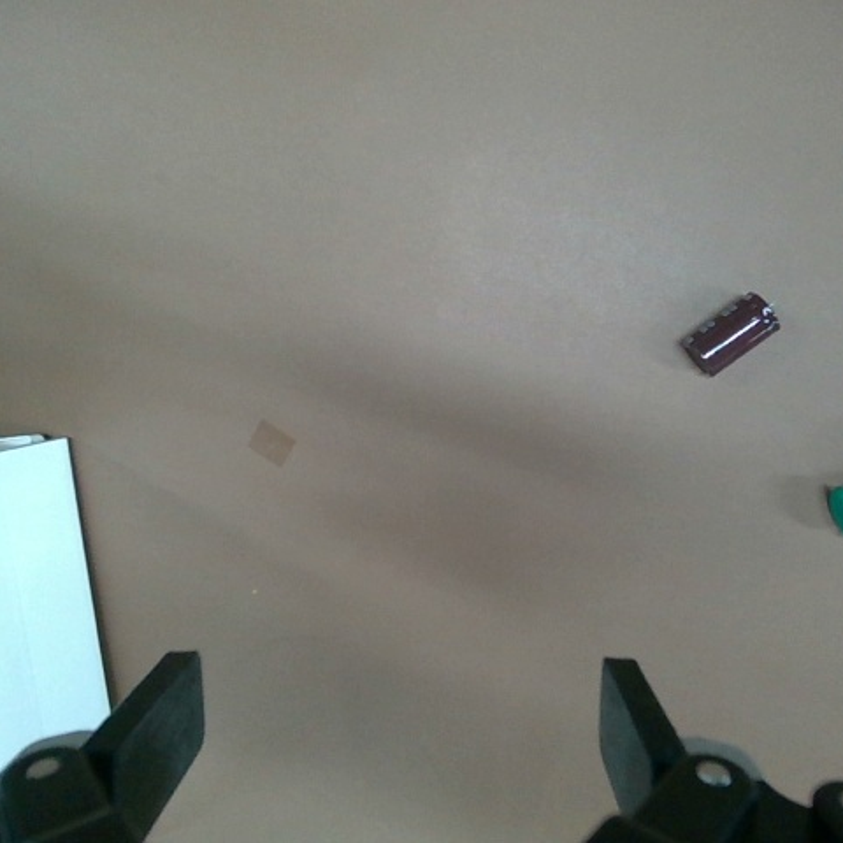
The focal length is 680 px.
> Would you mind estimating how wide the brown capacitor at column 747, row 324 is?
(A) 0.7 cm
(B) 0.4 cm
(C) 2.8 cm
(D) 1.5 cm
(C) 2.8 cm
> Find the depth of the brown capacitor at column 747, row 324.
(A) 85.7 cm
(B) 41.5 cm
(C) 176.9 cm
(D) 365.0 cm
(B) 41.5 cm
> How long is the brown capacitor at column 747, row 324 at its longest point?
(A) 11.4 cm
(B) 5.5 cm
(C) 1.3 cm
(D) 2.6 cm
(B) 5.5 cm
